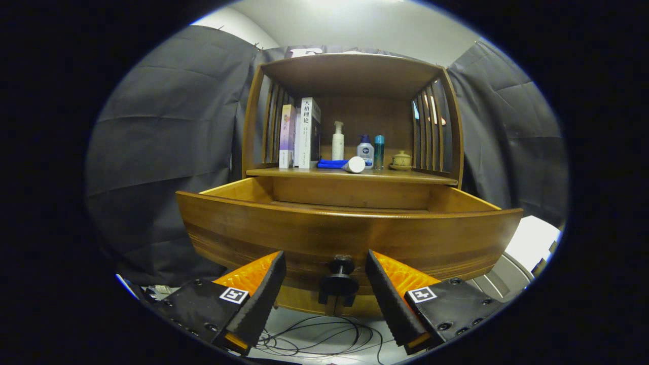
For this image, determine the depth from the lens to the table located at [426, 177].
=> It's about 0.348 meters away.
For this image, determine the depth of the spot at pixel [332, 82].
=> It's about 0.485 meters away.
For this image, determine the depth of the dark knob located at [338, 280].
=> It's about 0.127 meters away.
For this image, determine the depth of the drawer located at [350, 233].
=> It's about 0.151 meters away.
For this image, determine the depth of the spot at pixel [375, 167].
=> It's about 0.590 meters away.
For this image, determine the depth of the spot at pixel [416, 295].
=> It's about 0.064 meters away.
